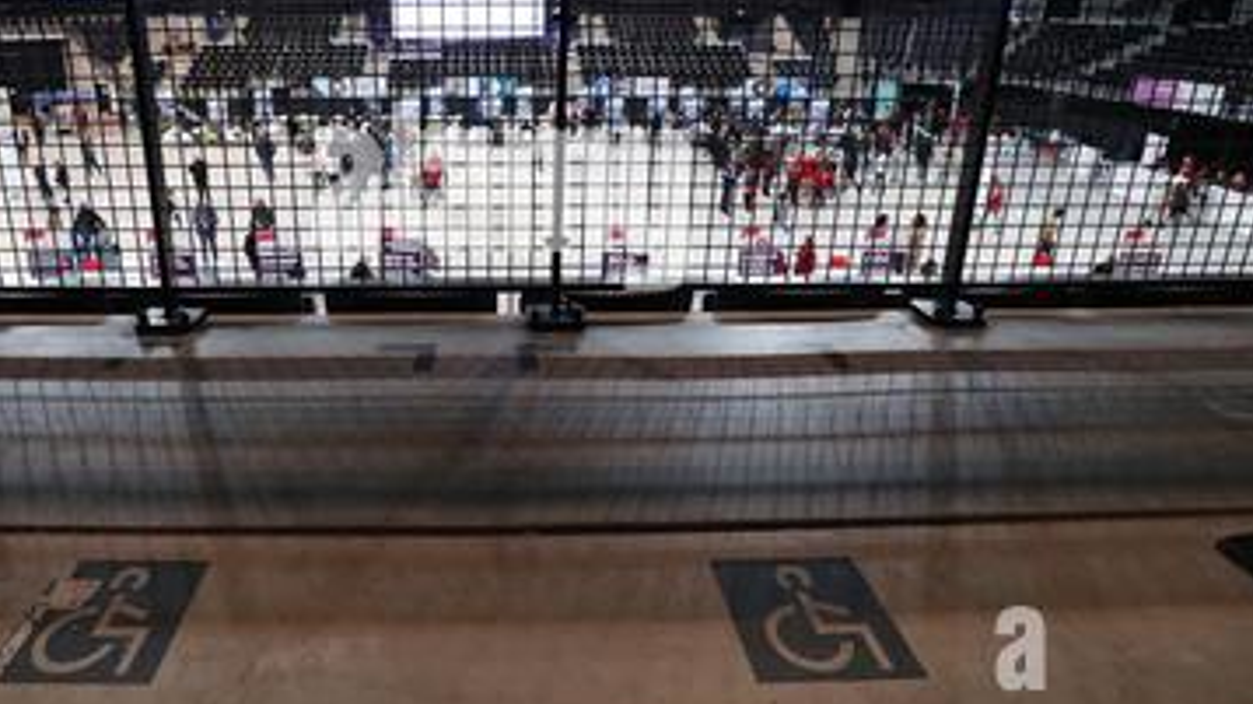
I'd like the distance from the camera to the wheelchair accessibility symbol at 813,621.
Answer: Around 155 cm
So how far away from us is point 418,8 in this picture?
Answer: Around 224 cm
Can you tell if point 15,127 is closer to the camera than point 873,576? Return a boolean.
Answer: False
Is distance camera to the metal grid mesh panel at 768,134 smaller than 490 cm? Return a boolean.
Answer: True
